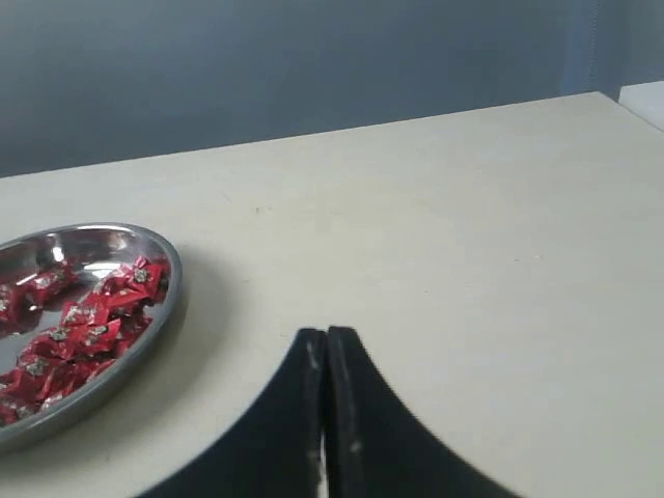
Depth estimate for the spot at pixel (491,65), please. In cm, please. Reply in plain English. The spot at pixel (491,65) sits 71.0 cm from the camera.
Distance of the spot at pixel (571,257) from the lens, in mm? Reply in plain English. Along the camera's viewing axis, the spot at pixel (571,257) is 398 mm out.
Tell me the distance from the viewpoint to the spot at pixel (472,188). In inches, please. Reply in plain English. The z-distance from the camera to the spot at pixel (472,188) is 19.7 in.
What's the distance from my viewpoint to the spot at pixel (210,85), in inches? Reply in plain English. The spot at pixel (210,85) sits 27.3 in from the camera.
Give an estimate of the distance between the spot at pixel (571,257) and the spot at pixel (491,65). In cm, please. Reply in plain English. Going straight from the spot at pixel (571,257) to the spot at pixel (491,65) covers 40.0 cm.
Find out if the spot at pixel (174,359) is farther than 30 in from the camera no
